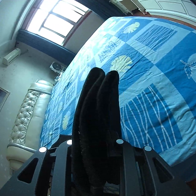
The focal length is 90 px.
more remote of the spot at x=165, y=69 and the spot at x=44, y=145 - The spot at x=44, y=145
est. distance the spot at x=171, y=83 to the spot at x=44, y=145 - 1.28 meters
estimated depth of the spot at x=173, y=111 - 0.15 meters
lens-to-spot at x=171, y=83 distance - 0.17 meters
the spot at x=155, y=109 depth (from camera) - 0.19 meters
the spot at x=37, y=138 depth estimate - 1.14 meters
the spot at x=64, y=33 depth value - 2.41 meters
